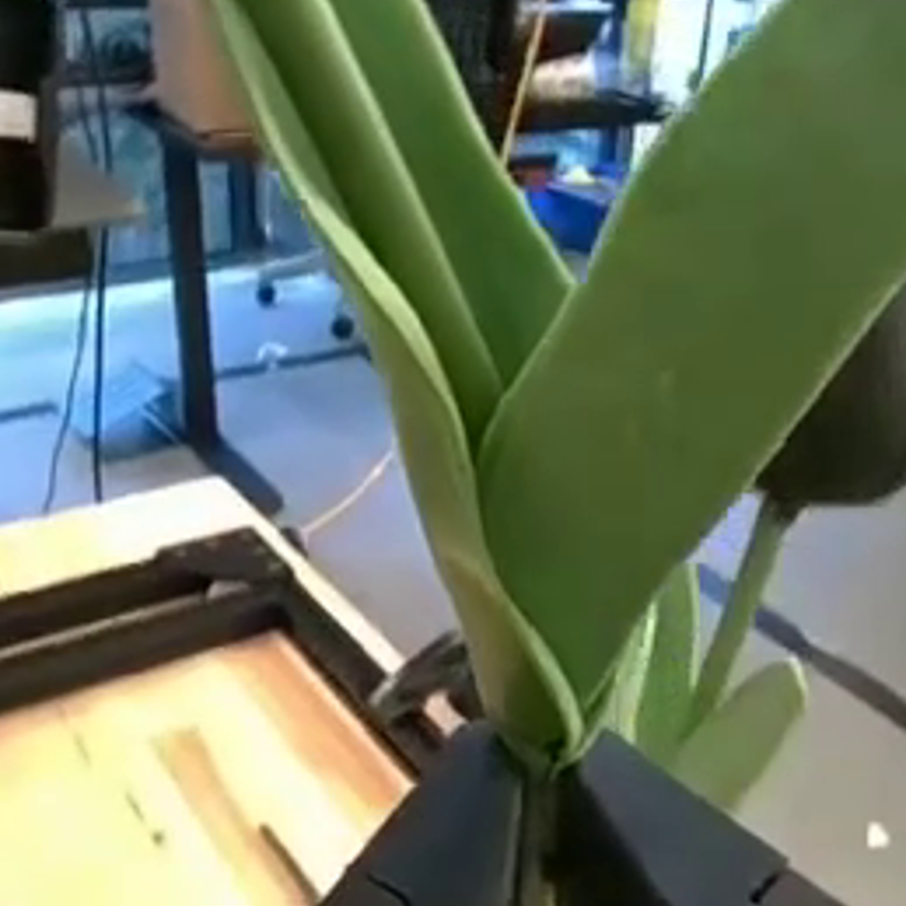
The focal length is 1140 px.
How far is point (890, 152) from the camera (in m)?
0.089
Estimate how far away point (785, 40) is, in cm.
8.9
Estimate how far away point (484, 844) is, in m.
0.077
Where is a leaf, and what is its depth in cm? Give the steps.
Pixel: (904, 68)
Edges: (660, 140), (875, 314)
Apparent size = sqrt((875 - 660)^2 + (314 - 140)^2) = 277 px
Physical size ≈ 2.2 cm
Depth = focal length * physical size / apparent size = 1140 * 2.2 / 277 = 9.1 cm
